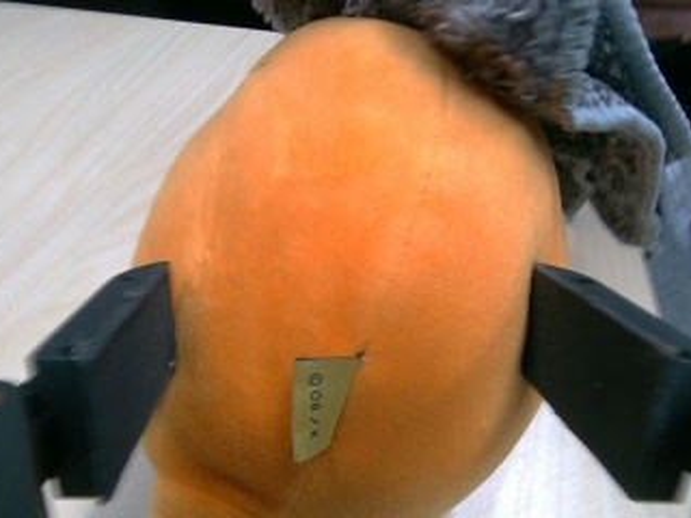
Q1. Compare the depth of the point at (115, 428) and the point at (322, 31). Which is farther?
A1. the point at (322, 31)

Q2. what depth is the toy located at (355, 238) at
Give it in centimetres.
A2. 8 centimeters

Q3. 10 centimeters: is the point at (124, 350) farther than that from the camera? Yes or no?
A3. no

Q4. The point at (180, 311) — depth, in centimetres?
A4. 8 centimeters

Q5. How far away does the point at (305, 104) sit from the point where this was shot, in centimetres?
A5. 8 centimeters

